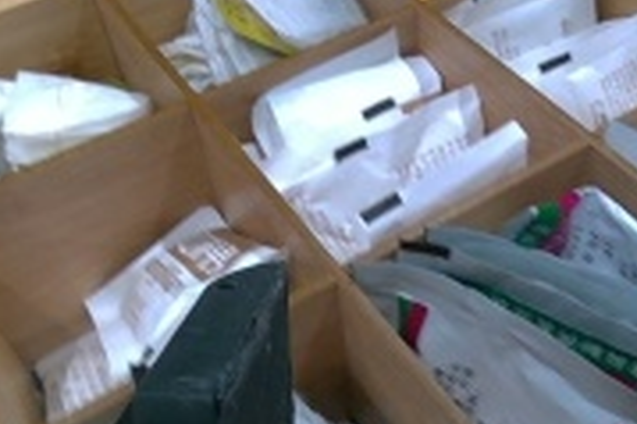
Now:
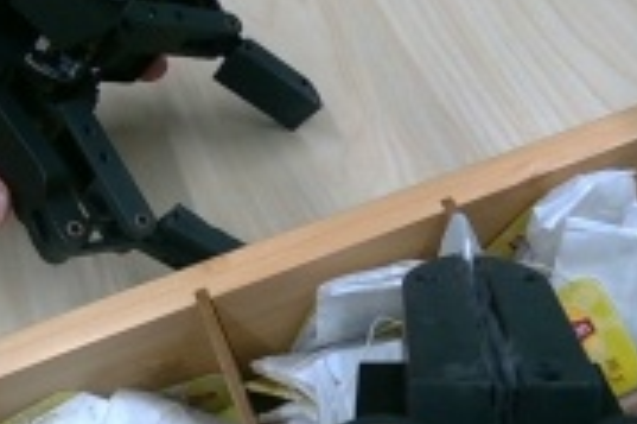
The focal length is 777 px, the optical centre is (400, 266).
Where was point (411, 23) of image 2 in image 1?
out of view
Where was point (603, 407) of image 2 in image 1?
on the gripper
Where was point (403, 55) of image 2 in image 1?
out of view
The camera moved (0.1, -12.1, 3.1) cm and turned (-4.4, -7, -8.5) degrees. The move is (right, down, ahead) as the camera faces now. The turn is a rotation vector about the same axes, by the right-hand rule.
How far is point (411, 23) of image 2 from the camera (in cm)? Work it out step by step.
In image 1: out of view, so can't triangulate
Depth ≈ 36.5 cm
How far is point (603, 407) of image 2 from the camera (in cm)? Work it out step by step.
In image 1: it moves with the camera, so can't triangulate
Depth ≈ 8.2 cm
